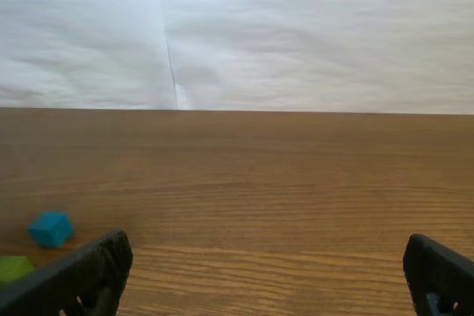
Q1. Would moving the gripper ahead by 8.8 centimeters leave its fingertips short of the blue cube at pixel (51, 229)?
[A] No
[B] Yes
A1. B

Q2. Keeping the camera still, which direction would the green cube at pixel (10, 269) have to move to be centred left-to-right in the image? Select left or right.
[A] left
[B] right
A2. B

Q3. In the photo, do the fingertips sit to the right or to the left of the blue cube at pixel (51, 229)?
[A] left
[B] right
A3. B

